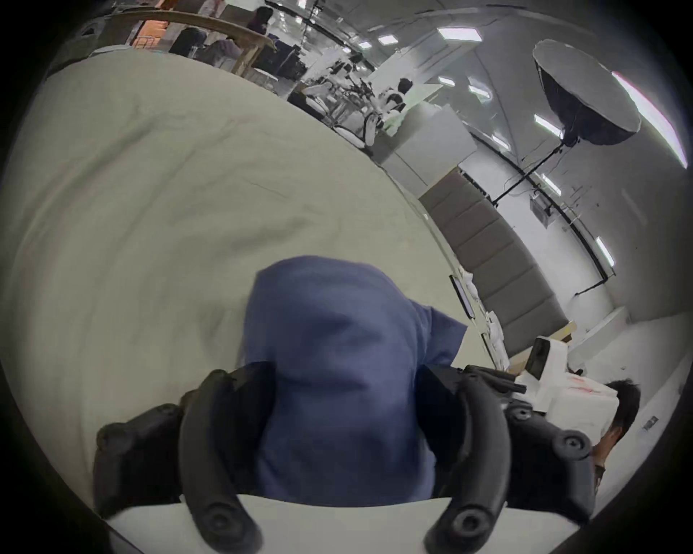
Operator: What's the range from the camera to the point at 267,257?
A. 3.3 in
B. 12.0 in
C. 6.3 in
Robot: C
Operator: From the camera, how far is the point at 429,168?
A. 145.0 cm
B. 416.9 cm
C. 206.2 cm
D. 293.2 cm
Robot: D
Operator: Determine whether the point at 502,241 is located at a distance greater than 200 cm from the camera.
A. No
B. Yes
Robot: A
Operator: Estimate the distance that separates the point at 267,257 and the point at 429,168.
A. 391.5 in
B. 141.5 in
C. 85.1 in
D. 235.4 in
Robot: B
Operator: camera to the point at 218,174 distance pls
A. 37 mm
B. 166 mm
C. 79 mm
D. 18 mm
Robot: B
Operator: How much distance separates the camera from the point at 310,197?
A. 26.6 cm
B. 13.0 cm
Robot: A
